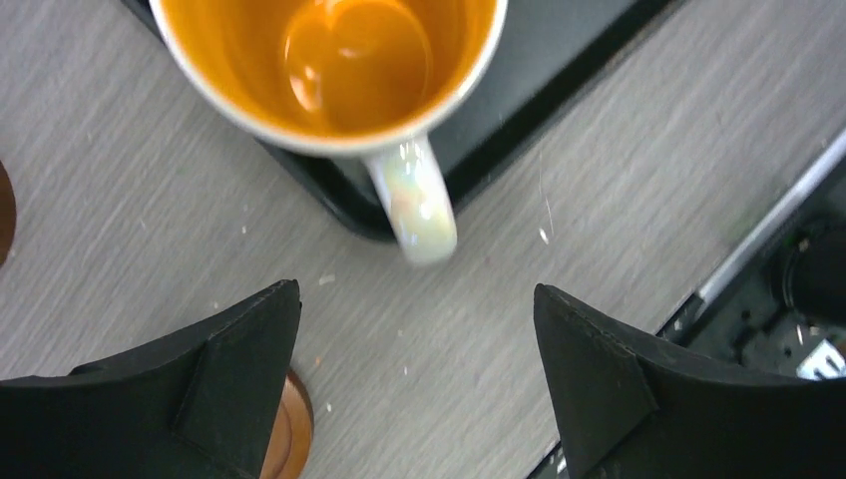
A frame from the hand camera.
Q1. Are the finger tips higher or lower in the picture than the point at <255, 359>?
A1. higher

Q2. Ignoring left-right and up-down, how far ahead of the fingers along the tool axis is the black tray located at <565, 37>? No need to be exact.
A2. 6 inches

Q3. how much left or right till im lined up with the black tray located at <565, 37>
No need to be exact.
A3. right 3 inches

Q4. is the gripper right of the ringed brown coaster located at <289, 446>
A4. yes

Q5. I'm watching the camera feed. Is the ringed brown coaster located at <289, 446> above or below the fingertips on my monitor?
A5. below

